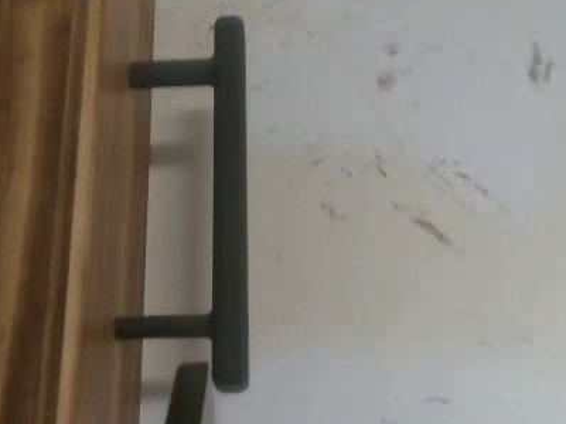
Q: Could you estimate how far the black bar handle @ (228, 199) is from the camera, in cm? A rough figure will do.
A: Estimated at 39 centimeters.
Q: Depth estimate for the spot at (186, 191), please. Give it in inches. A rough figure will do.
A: 18 inches from the camera.
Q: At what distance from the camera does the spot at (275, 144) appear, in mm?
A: It's 463 millimeters away.
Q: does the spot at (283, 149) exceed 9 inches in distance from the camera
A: yes
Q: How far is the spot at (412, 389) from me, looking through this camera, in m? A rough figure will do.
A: It's about 0.40 meters away.
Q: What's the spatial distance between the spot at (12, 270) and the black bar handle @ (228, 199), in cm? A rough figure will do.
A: It comes to 12 centimeters.
